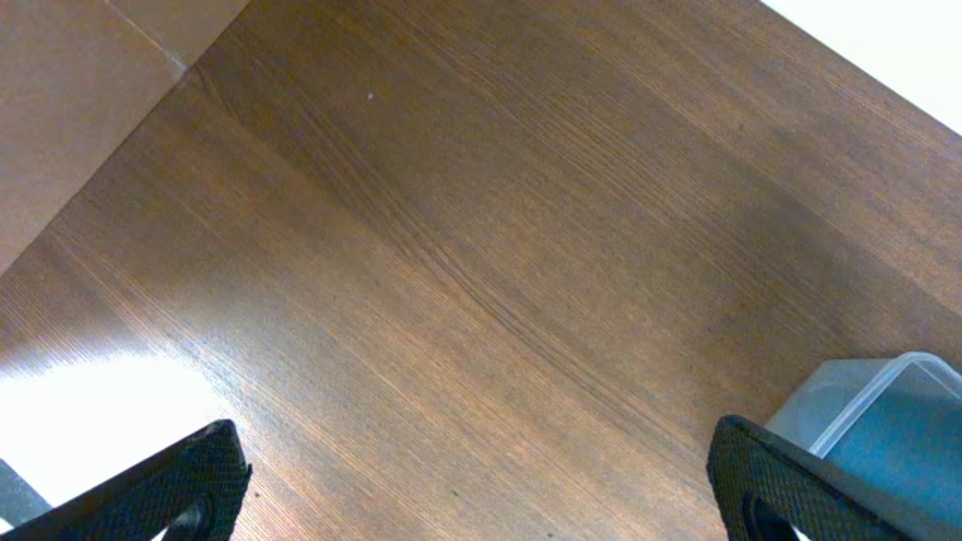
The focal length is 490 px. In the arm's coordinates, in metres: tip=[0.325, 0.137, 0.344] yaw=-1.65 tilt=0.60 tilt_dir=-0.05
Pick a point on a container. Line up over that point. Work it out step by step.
Container: at (907, 415)
Going straight down, the gripper lands at: (490, 364)
Gap right in the image ~ 0.325 m
Gap up in the image ~ -0.033 m
Image right, in the arm's axes = (cos(yaw), sin(yaw)) = (cos(-1.65), sin(-1.65)) = (-0.079, -0.997)
Image up, in the arm's axes = (-sin(yaw), cos(yaw)) = (0.997, -0.079)
Move = gap right * image right + gap up * image up = 0.325 * (-0.079, -0.997) + (-0.033) * (0.997, -0.079) = (-0.059, -0.321) m
Goal = tip + move = (0.325, 0.137) + (-0.059, -0.321) = (0.266, -0.184) m
Length of the move = sqrt((-0.059)**2 + (-0.321)**2) = 0.326 m
Lined up before moving (within 0.02 m)? 0.326 >= 0.02, so no
